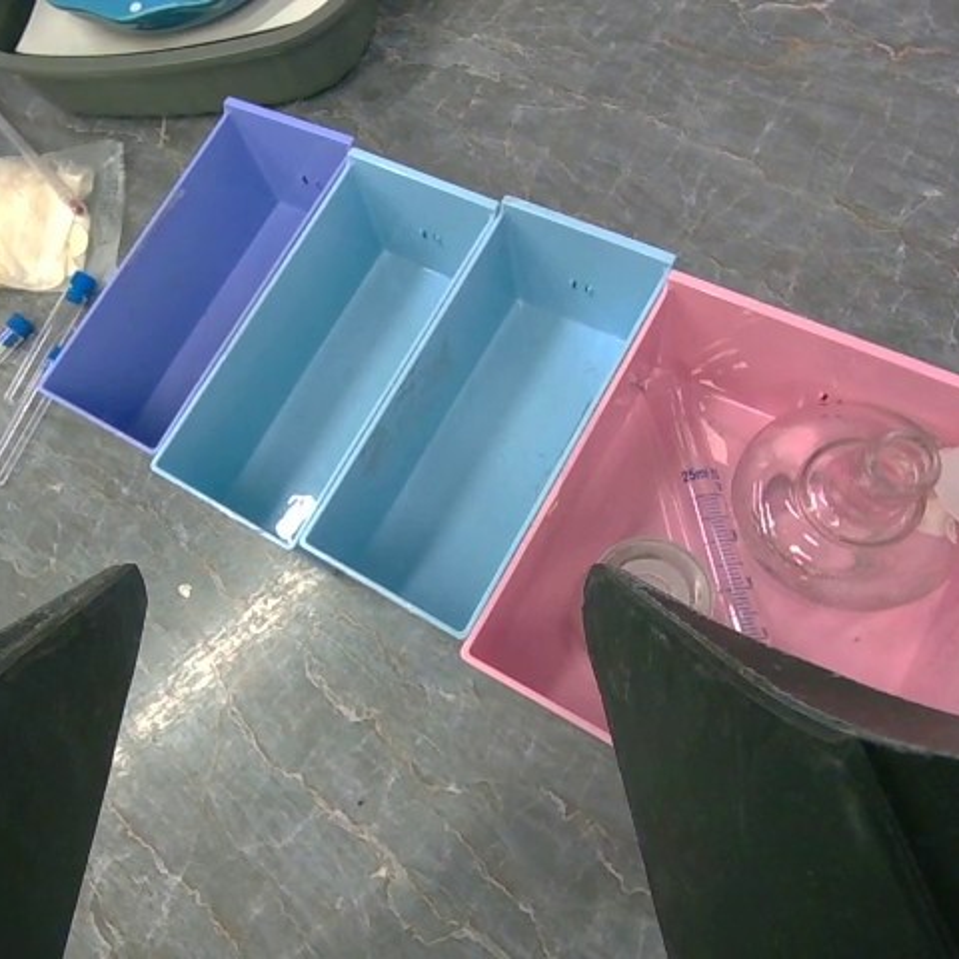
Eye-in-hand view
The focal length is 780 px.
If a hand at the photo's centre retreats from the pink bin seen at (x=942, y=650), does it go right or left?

Left

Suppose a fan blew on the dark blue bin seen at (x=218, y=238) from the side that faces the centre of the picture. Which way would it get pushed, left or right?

Left

